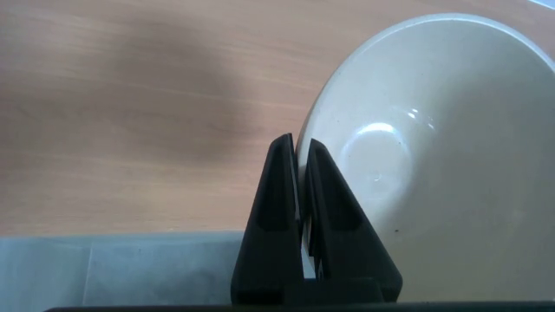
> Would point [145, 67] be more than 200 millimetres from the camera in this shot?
yes
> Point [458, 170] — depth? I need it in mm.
Looks like 167 millimetres.
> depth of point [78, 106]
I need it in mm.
Approximately 268 millimetres.
